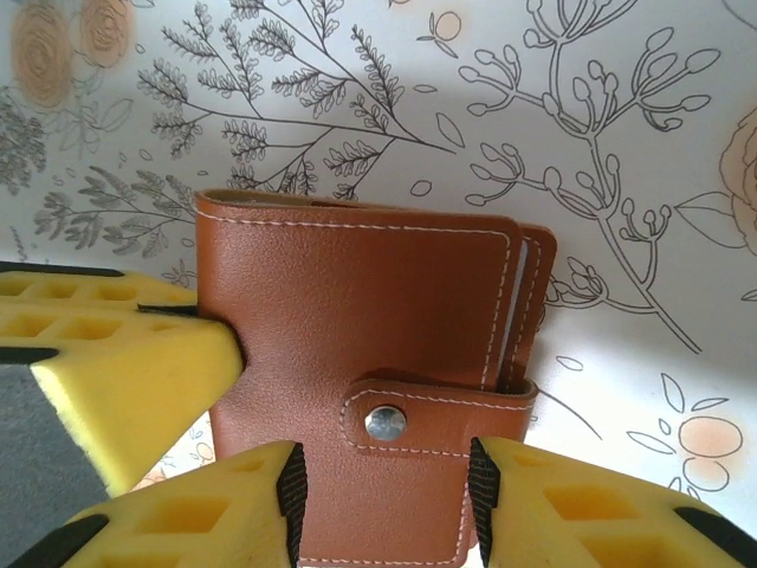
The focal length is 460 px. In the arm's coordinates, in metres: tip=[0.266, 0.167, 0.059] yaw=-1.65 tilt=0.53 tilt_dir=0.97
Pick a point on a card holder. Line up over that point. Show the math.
Card holder: pixel (367, 310)
Going straight down, the gripper lands at: (424, 417)
Error right in the picture ≈ -0.011 m
Error up in the picture ≈ 0.027 m
Picture right, in the arm's axes = (cos(yaw), sin(yaw)) = (cos(-1.65), sin(-1.65)) = (-0.079, -0.997)
Picture up, in the arm's axes = (-sin(yaw), cos(yaw)) = (0.997, -0.079)
Move = error right · picture right + error up · picture up = -0.011 · (-0.079, -0.997) + 0.027 · (0.997, -0.079) = (0.028, 0.009) m
Target = tip + move = (0.266, 0.167) + (0.028, 0.009) = (0.294, 0.176) m
Length of the move = √(0.028² + 0.009²) = 0.029 m
Already lined up (within 0.02 m)? 0.029 ≥ 0.02, so no
